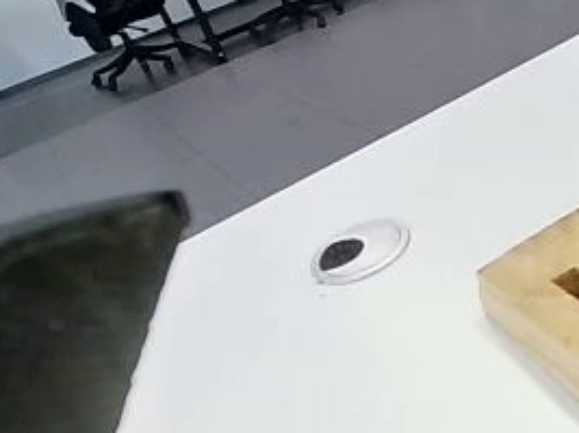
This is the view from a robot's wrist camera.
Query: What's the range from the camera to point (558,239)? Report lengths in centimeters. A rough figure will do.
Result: 30
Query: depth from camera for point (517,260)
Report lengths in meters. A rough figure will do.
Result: 0.30
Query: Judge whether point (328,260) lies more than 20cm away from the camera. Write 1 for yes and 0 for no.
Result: 1
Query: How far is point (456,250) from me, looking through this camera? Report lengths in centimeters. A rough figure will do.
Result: 37
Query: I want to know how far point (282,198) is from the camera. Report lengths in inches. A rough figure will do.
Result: 20
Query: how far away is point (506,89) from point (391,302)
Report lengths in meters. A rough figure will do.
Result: 0.27
